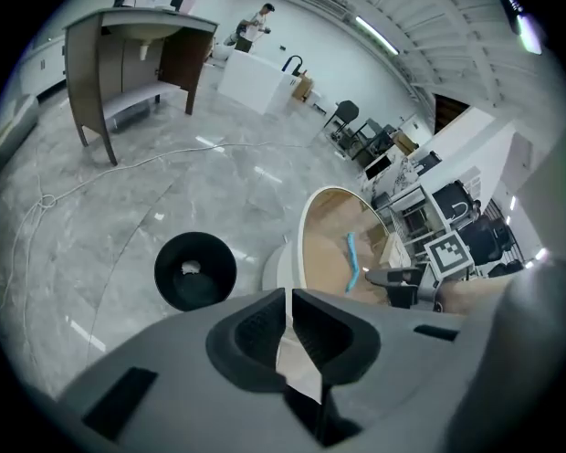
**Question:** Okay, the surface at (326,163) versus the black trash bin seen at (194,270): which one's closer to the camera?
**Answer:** black trash bin seen at (194,270)

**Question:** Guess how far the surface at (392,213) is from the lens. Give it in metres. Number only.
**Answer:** 1.475

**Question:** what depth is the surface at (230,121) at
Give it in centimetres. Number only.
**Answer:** 101.3

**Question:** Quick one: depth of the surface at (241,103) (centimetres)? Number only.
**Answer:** 125.5

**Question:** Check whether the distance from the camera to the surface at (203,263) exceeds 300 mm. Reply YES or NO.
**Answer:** YES

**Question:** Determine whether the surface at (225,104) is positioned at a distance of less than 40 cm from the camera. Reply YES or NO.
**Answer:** NO

